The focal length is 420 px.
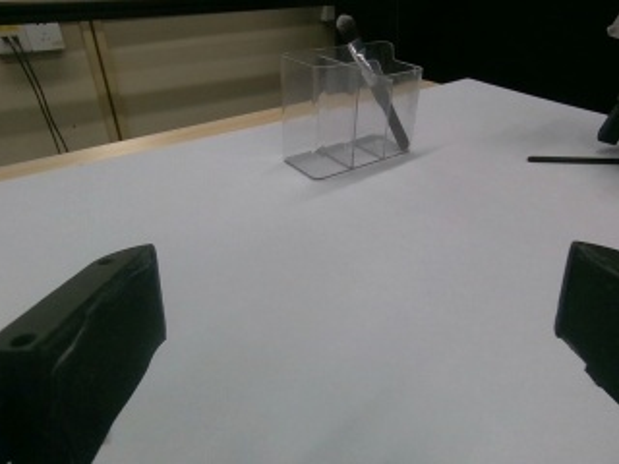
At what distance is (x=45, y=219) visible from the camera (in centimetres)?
32.4

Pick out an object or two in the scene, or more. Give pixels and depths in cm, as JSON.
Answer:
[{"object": "holder", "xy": [347, 107], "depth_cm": 36.0}]

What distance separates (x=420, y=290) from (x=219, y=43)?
1.484 meters

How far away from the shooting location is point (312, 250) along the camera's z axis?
11.62 inches

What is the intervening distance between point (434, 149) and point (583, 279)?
0.383m

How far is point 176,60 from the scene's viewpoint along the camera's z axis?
1.447 meters

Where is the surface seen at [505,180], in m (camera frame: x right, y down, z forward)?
(0.184, -0.048, 0.388)

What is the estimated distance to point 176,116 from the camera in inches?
60.48

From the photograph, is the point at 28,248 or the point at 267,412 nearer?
the point at 267,412

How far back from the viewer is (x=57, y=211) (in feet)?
1.097

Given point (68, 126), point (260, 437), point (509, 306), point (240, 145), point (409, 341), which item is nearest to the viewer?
point (260, 437)

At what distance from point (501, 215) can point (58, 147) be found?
140.8cm

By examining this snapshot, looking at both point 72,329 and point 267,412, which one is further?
point 267,412

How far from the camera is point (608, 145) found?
460mm

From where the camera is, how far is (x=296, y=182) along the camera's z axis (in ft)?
1.244

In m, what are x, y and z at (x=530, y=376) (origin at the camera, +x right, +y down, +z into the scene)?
(0.112, 0.073, 0.209)

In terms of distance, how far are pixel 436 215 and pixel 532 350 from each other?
0.455 ft

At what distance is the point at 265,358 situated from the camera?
0.218 metres
